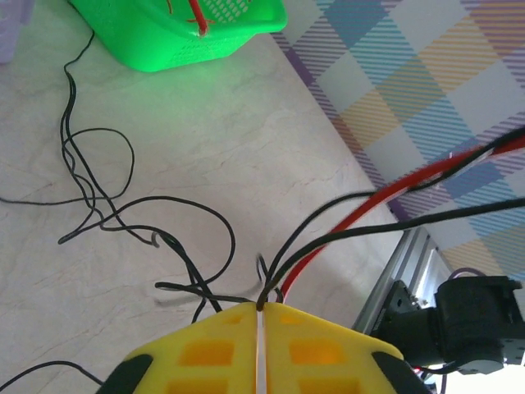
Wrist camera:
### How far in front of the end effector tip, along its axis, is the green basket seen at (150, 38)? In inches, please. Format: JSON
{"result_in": 10.0}

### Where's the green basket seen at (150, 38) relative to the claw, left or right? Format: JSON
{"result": "left"}

